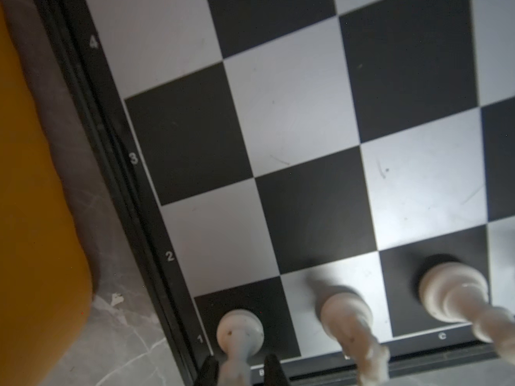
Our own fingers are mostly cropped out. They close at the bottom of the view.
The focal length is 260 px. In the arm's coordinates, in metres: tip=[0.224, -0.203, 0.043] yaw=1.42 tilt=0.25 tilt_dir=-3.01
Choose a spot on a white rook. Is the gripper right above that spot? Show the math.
White rook: pixel (240, 334)
Spot straight below the gripper: (239, 372)
Offset right in the image ≈ 0.000 m
Offset up in the image ≈ 0.011 m
Image right, in the arm's axes = (cos(yaw), sin(yaw)) = (cos(1.42), sin(1.42)) = (0.150, 0.989)
Image up, in the arm's axes = (-sin(yaw), cos(yaw)) = (-0.989, 0.150)
Move = offset right * image right + offset up * image up = 0.000 * (0.150, 0.989) + 0.011 * (-0.989, 0.150) = (-0.011, 0.002) m
New position = tip + move = (0.224, -0.203) + (-0.011, 0.002) = (0.213, -0.201) m
Distance to move = sqrt((-0.011)^2 + 0.002^2) = 0.011 m
Lined up (within 0.02 m)? 0.011 < 0.02, so yes
